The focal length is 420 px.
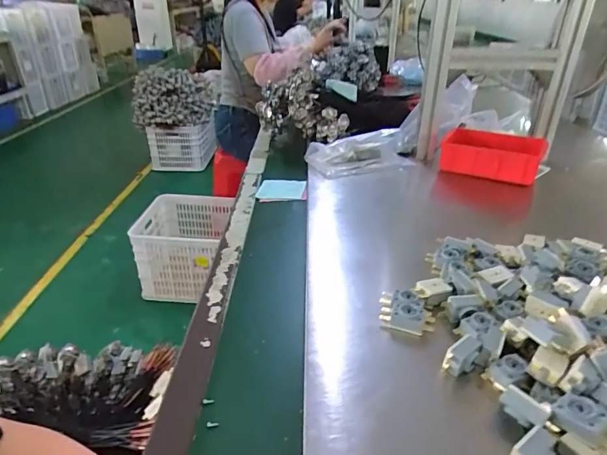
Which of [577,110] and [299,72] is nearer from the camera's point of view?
[299,72]

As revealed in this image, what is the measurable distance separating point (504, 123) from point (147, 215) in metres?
1.489

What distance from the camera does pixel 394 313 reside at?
1.591 ft

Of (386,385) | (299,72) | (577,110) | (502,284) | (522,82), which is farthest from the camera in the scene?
(577,110)

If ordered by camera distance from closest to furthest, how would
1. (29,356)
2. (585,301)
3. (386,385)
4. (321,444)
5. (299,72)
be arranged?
(321,444)
(386,385)
(585,301)
(29,356)
(299,72)

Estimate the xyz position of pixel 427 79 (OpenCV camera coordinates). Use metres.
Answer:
(0.276, -0.329, 0.941)

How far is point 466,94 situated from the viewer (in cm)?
101.6

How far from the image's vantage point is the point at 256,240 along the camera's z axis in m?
0.701

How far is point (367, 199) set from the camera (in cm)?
97.9

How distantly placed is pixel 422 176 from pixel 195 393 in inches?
27.43

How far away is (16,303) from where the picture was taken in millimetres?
1758

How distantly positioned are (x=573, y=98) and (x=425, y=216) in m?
1.277

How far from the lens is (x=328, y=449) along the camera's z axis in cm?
35.3

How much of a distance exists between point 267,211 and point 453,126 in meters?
0.561

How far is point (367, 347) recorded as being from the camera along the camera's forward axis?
463 mm

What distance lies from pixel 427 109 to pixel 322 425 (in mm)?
787

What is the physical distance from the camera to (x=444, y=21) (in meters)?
0.882

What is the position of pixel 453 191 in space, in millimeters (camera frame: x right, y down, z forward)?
(334, -81, 941)

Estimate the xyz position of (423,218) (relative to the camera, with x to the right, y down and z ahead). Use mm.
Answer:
(274, -22, 968)

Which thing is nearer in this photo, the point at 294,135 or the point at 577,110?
the point at 294,135

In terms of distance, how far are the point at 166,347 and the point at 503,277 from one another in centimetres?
69.7

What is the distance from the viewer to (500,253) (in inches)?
23.37

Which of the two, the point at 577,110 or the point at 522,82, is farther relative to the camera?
the point at 577,110
